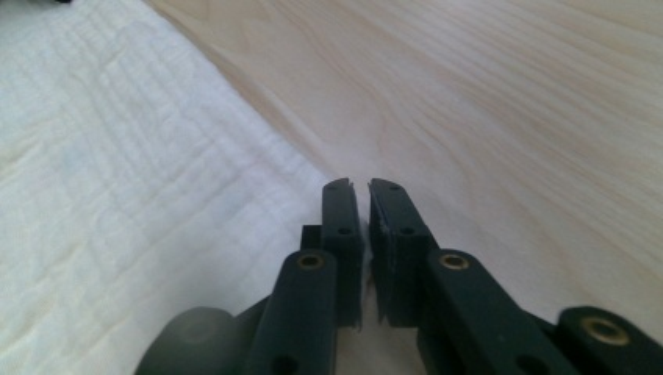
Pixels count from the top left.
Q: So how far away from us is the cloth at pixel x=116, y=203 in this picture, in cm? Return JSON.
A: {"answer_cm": 12.1}
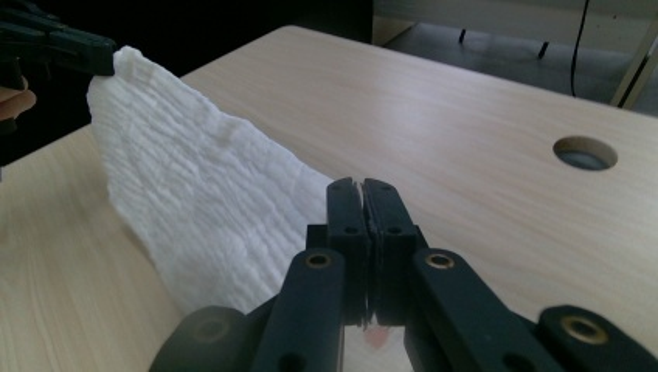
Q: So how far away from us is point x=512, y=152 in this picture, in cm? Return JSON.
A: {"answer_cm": 32.3}
